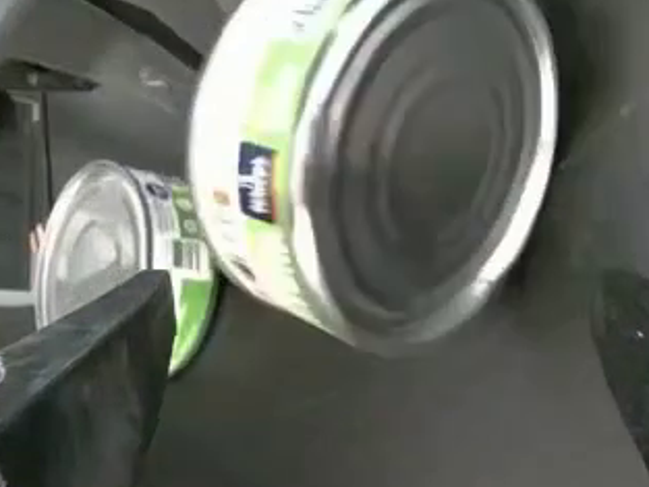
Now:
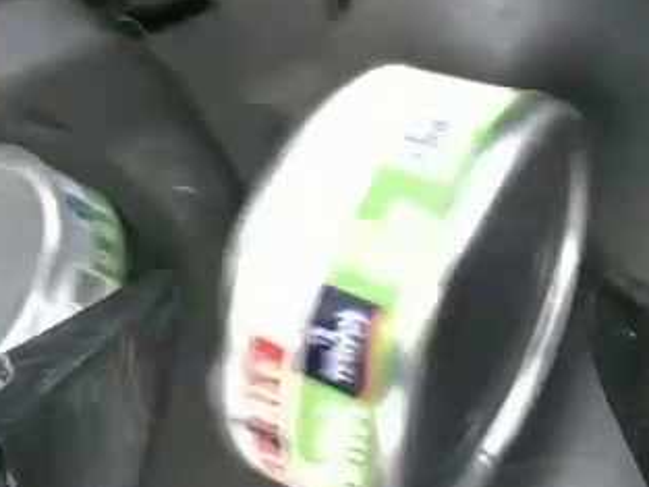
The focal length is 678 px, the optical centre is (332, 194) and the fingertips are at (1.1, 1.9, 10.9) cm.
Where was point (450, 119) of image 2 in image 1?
out of view
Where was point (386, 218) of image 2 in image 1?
[276, 81]
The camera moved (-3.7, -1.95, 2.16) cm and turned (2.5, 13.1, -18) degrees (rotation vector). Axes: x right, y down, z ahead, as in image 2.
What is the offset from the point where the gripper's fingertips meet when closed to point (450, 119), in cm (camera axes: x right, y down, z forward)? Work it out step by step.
Match in image 1: out of view, so can't triangulate
Depth by eye ≈ 11.0 cm
Right of the camera = (x - centre x) × depth / focal length = (450 - 332) × 11.0 / 678 = 1.9 cm
Down from the camera = (y - centre y) × depth / focal length = (119 - 194) × 11.0 / 678 = -1.2 cm
Offset = (right, down, depth) - fingertips = (1.9, -1.2, 11.0) - (1.1, 1.9, 10.9) = (0.8, -3.1, 0.1) cm
Is that point where the fingertips would close? no
